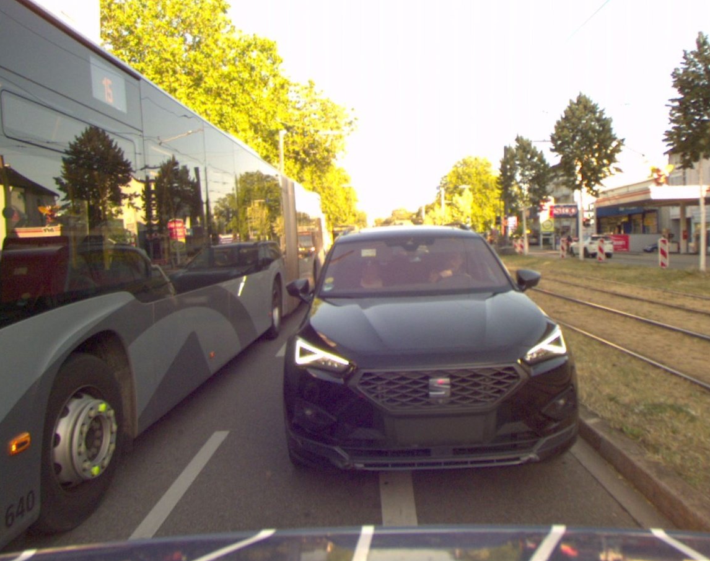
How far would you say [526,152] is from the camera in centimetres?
3630

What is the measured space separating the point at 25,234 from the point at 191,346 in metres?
3.10

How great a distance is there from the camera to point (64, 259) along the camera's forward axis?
5.89 metres

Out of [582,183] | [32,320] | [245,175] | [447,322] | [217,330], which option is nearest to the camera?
[32,320]

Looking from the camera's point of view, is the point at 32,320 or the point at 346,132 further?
the point at 346,132

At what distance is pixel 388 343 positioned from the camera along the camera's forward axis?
3.46 m

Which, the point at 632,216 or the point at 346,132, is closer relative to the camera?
the point at 346,132

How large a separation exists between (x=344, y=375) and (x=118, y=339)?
4.79 feet

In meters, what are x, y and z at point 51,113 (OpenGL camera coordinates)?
(-1.59, 0.88, -2.96)

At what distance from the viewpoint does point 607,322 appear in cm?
1012

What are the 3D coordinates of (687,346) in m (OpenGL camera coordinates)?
(4.70, -0.92, -7.91)

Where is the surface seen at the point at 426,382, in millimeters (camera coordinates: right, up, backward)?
(379, -527, -2969)

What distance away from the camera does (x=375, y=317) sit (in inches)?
162

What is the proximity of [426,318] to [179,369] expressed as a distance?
206 cm

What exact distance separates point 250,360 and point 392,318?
4.52m

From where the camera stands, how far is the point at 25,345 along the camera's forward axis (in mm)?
2782

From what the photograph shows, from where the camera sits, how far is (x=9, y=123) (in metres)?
2.64

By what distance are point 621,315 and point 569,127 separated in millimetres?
18646

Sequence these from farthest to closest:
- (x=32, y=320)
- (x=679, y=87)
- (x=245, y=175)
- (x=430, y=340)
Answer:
1. (x=679, y=87)
2. (x=245, y=175)
3. (x=430, y=340)
4. (x=32, y=320)

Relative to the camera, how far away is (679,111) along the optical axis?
673 inches

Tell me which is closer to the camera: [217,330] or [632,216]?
[217,330]

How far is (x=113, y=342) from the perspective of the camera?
3.45 m

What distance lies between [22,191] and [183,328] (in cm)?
229
